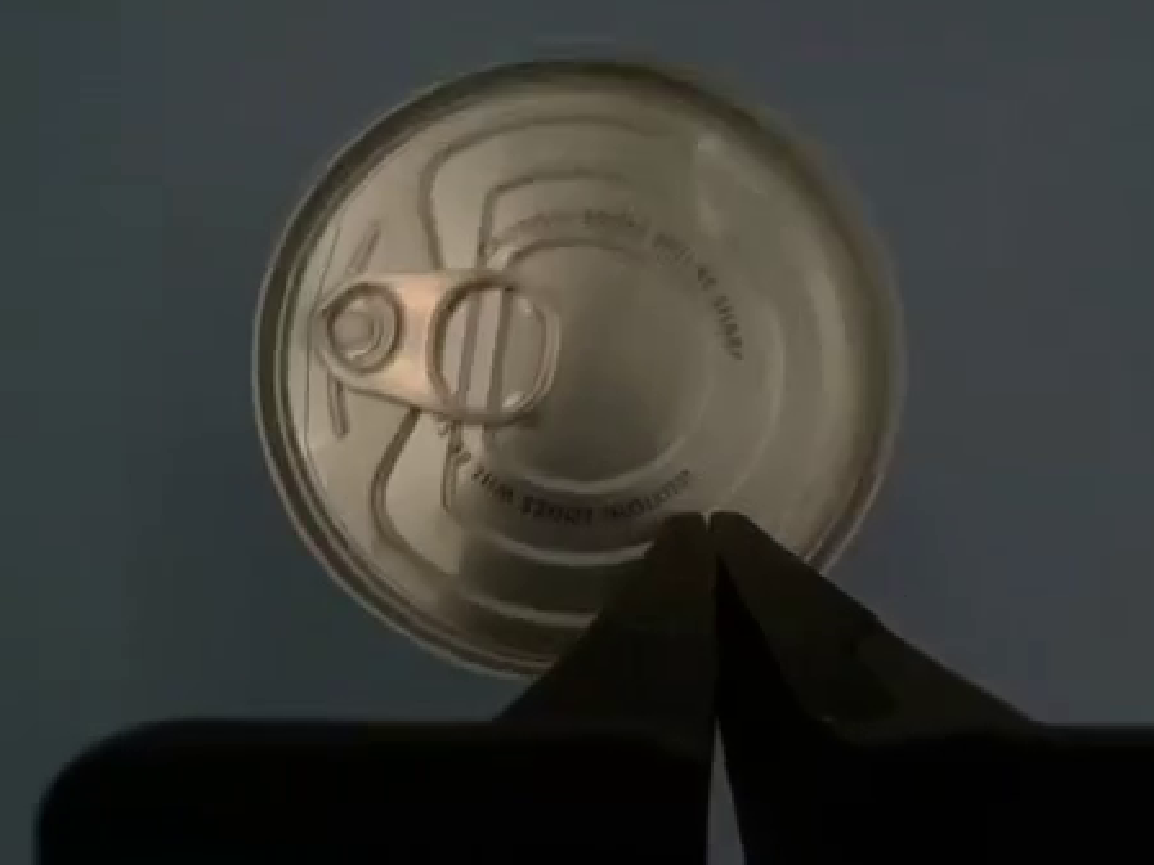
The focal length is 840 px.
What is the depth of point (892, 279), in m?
0.147
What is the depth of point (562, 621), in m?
0.115
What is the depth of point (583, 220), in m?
0.118
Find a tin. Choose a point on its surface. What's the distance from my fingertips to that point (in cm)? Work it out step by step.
Where the fingertips would meet: pixel (704, 549), depth ≈ 10.9 cm
Tin: pixel (578, 323), depth ≈ 11.7 cm
Ahead = object depth - fingertip depth = 11.7 - 10.9 = 0.8 cm
Right of the fingertips ≈ -1.7 cm
Down from the fingertips ≈ -3.0 cm
Distance = √(ahead² + right² + down²) = √(0.8² + (-1.7)² + (-3.0)²) = 3.5 cm
